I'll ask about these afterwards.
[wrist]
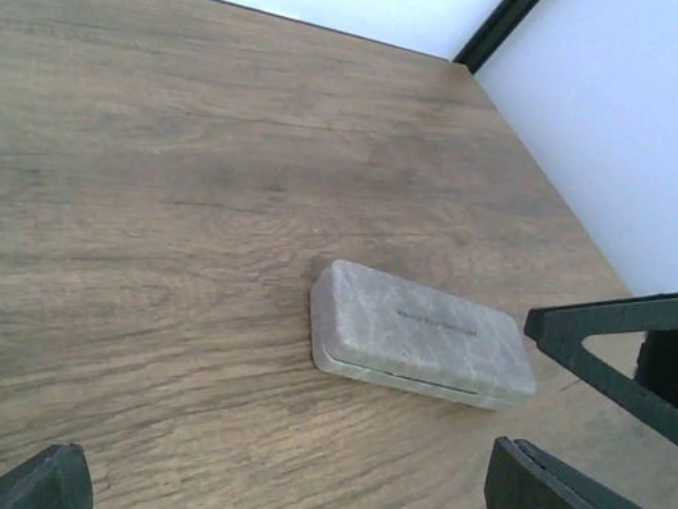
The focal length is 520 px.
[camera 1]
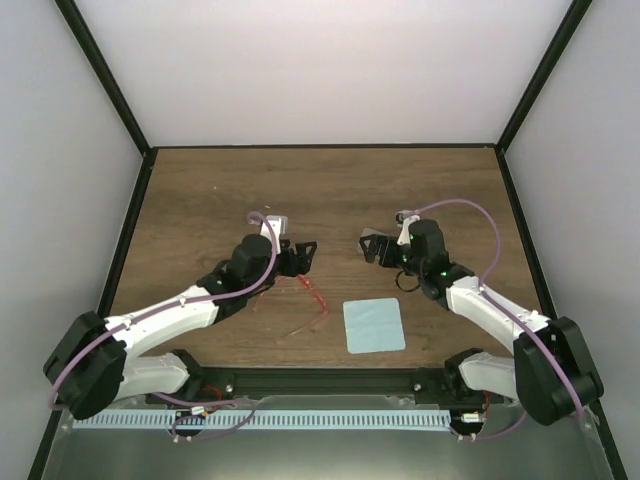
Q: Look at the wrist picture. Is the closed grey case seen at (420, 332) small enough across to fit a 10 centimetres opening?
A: yes
